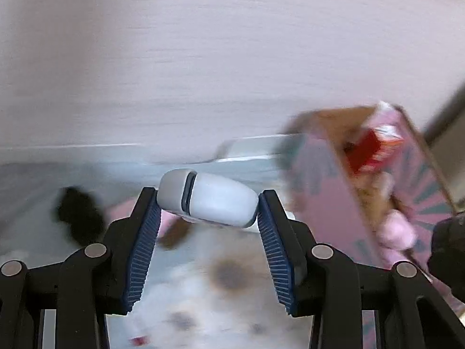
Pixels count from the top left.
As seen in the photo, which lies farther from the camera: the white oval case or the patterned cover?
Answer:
the patterned cover
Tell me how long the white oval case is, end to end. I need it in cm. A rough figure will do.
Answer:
4 centimetres
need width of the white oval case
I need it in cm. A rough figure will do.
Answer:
2 centimetres
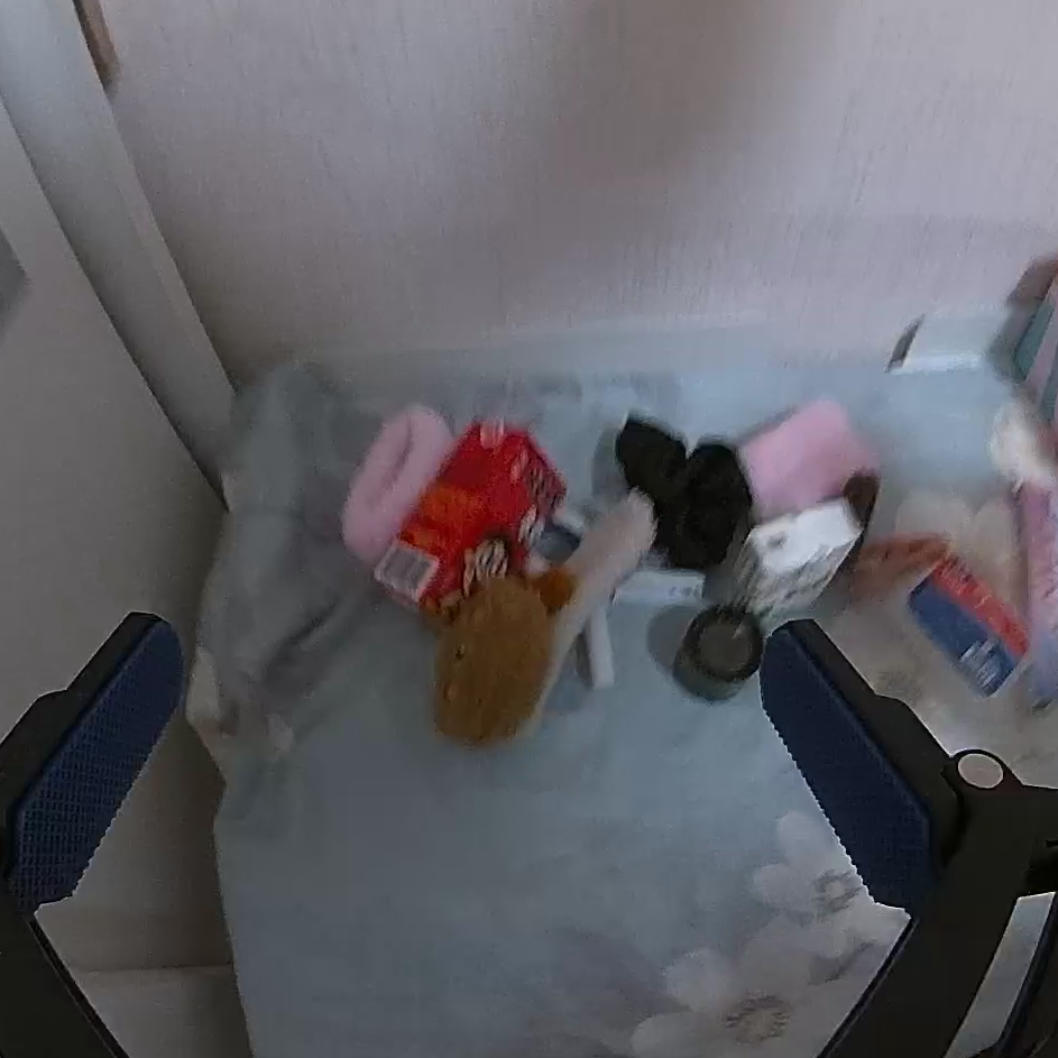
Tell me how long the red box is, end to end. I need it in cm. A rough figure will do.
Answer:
9 centimetres
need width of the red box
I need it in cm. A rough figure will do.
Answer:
6 centimetres
